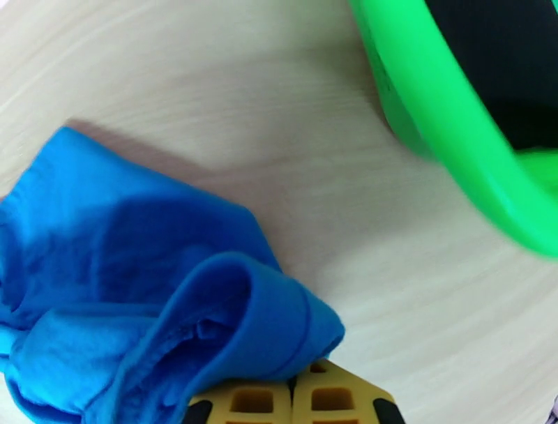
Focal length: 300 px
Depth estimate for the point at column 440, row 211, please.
Estimated at 0.142 m.
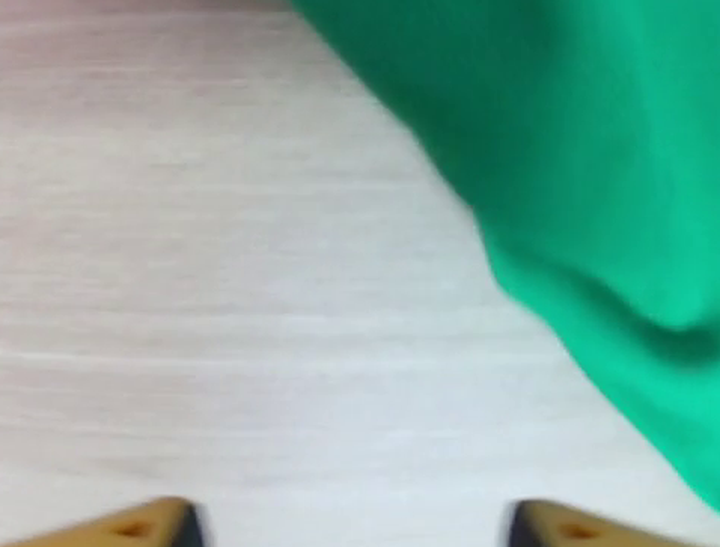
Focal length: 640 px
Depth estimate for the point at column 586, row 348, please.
Estimated at 0.166 m.
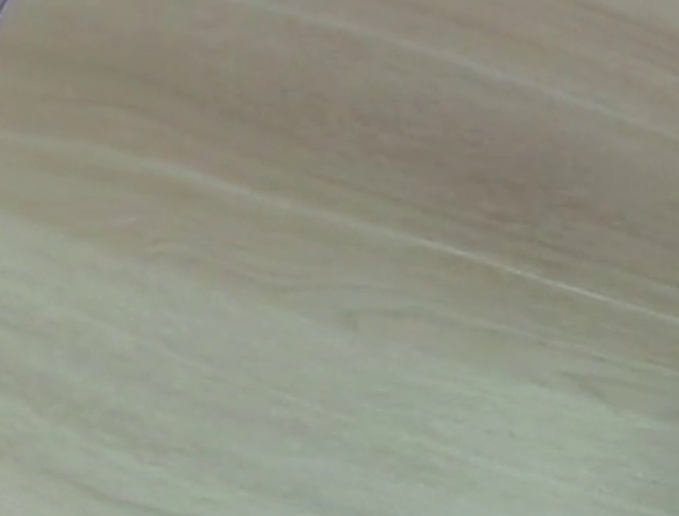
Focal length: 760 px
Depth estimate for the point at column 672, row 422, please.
Estimated at 0.298 m.
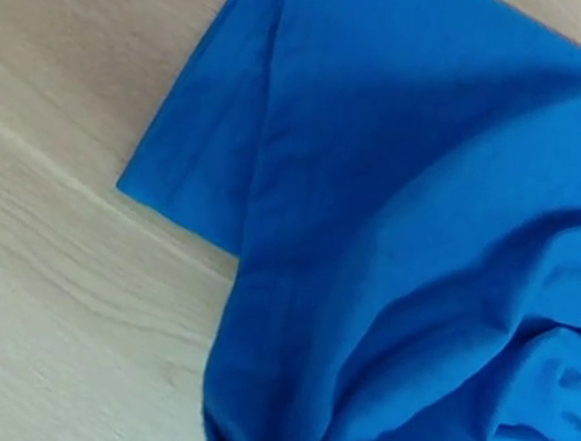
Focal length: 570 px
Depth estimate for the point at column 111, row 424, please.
Estimated at 0.202 m.
